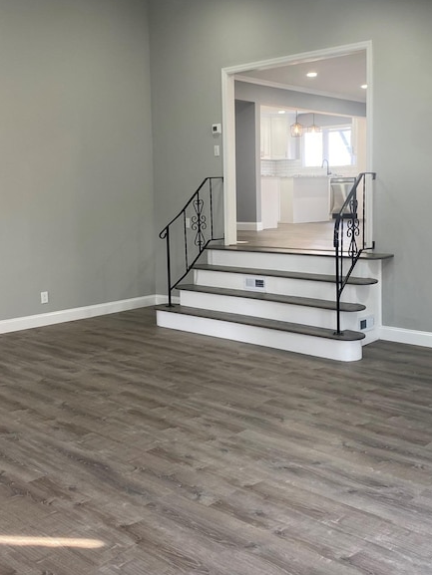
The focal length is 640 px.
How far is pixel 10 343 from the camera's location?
18.7 ft

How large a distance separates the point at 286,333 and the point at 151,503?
2.64m

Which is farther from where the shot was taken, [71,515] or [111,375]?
[111,375]

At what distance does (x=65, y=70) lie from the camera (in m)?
6.32

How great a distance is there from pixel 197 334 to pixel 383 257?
6.05 feet

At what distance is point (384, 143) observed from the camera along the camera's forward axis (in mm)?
5306

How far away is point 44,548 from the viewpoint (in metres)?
2.42

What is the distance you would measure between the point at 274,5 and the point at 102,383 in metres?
3.91

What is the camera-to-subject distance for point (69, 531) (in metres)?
2.53

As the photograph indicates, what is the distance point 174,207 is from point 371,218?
2504 millimetres

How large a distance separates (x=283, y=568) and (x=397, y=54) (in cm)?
427

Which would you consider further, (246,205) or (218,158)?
(246,205)

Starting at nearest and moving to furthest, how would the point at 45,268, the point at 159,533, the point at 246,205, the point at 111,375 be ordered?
1. the point at 159,533
2. the point at 111,375
3. the point at 45,268
4. the point at 246,205

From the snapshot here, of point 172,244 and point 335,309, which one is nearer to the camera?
point 335,309

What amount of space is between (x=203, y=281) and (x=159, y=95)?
7.45 feet

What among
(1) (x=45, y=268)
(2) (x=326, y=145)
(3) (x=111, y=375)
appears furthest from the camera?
(2) (x=326, y=145)

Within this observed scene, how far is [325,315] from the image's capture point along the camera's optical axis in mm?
5229

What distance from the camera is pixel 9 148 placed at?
592 centimetres

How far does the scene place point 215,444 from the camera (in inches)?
132

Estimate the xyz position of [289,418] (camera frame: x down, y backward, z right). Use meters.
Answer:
(0.74, -3.71, 0.42)

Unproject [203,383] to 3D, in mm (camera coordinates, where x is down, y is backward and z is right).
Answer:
(650, -4423, -87)

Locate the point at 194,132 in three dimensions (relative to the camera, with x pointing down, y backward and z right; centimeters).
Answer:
(-170, -685, -24)

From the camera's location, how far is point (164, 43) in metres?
6.95
